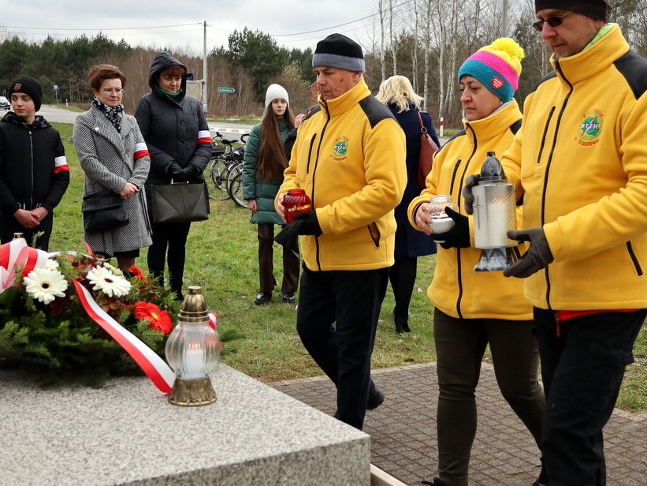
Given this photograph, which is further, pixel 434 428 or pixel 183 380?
pixel 434 428

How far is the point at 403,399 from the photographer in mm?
5916

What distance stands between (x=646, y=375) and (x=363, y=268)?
9.49 feet

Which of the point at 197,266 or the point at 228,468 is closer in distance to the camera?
the point at 228,468

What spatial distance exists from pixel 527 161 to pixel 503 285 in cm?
77

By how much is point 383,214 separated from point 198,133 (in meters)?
4.36

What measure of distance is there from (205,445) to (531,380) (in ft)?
6.08

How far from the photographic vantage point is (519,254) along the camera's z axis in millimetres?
3245

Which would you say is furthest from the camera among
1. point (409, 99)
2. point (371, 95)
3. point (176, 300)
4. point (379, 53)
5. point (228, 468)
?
point (379, 53)

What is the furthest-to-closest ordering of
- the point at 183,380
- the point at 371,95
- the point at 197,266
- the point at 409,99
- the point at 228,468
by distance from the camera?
the point at 197,266
the point at 409,99
the point at 371,95
the point at 183,380
the point at 228,468

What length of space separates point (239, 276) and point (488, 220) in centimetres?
745

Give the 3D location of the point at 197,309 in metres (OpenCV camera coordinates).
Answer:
(-0.39, 0.21, 3.04)

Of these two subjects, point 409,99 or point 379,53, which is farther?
point 379,53

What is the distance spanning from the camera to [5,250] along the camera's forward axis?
3500 mm

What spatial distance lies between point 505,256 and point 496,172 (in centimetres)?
29

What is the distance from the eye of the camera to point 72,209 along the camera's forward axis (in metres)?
15.8

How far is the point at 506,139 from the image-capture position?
414cm

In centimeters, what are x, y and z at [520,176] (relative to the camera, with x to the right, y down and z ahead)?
(74, -25, 354)

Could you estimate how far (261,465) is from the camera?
256 cm

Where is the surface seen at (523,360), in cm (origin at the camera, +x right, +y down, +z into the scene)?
(85, 50, 399)

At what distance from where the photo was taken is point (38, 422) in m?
2.87

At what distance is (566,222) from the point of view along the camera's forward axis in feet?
9.66

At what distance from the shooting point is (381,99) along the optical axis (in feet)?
23.1
